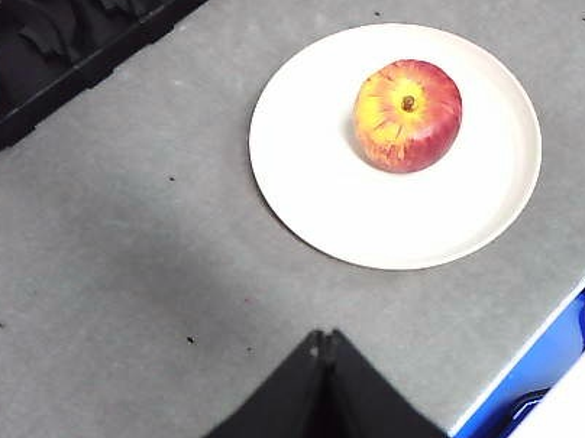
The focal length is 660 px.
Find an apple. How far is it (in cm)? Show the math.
Location: (409, 103)
Opposite edges: (407, 59), (407, 171)
Size in the image = 171 - 59 = 112 px
True size ≈ 7.7 cm
Distance from the camera = focal length × true size / size in the image = 660 × 7.7 / 112 = 45.4 cm
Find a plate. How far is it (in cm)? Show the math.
Location: (364, 214)
Opposite edges: (249, 147), (540, 147)
Size in the image = 540 - 249 = 291 px
True size ≈ 20.7 cm
Distance from the camera = focal length × true size / size in the image = 660 × 20.7 / 291 = 46.9 cm
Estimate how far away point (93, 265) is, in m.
0.449
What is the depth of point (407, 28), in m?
0.520
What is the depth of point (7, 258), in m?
0.454
